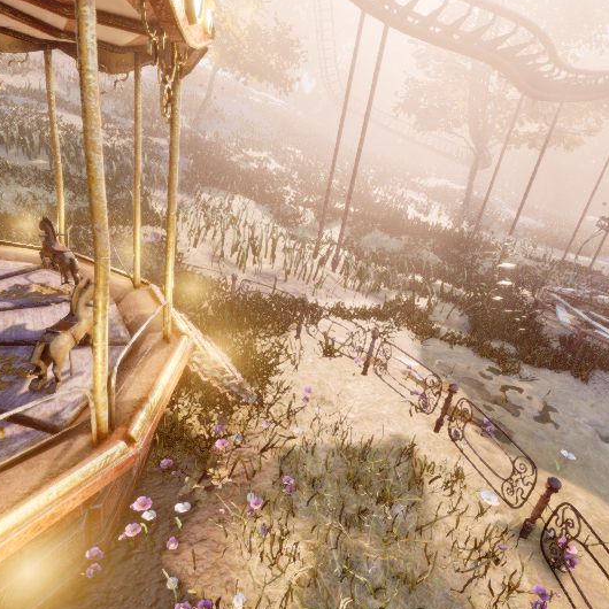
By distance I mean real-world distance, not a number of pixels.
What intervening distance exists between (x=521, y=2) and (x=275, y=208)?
2139cm

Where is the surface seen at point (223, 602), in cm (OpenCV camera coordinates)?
(-82, 304, 364)

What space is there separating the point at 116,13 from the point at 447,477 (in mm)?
6696

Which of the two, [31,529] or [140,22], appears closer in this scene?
[31,529]

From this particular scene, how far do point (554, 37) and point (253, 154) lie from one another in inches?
963

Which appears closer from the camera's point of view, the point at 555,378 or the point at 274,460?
the point at 274,460

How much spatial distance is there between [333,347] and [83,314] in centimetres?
555

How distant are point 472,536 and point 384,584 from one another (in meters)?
1.39

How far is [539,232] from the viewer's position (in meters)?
39.9

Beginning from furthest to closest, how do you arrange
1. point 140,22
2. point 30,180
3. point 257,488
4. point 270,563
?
1. point 30,180
2. point 257,488
3. point 270,563
4. point 140,22

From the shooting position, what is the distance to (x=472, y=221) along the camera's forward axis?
110ft

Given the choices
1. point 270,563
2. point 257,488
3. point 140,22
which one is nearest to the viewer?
point 140,22

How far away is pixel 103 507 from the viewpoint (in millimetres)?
3757

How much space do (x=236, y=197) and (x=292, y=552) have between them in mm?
20778

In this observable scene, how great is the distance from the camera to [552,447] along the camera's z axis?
21.5 ft

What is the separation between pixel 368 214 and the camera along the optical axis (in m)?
25.0

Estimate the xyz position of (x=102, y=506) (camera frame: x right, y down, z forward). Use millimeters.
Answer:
(-2044, 2057, 3721)

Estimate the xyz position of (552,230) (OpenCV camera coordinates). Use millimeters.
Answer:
(30848, -9123, 45108)

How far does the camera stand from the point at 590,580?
13.5 feet

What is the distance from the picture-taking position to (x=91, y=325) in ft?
13.3

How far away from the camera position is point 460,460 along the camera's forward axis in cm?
570

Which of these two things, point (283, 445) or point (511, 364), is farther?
point (511, 364)

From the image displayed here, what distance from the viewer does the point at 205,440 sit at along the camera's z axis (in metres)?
5.60
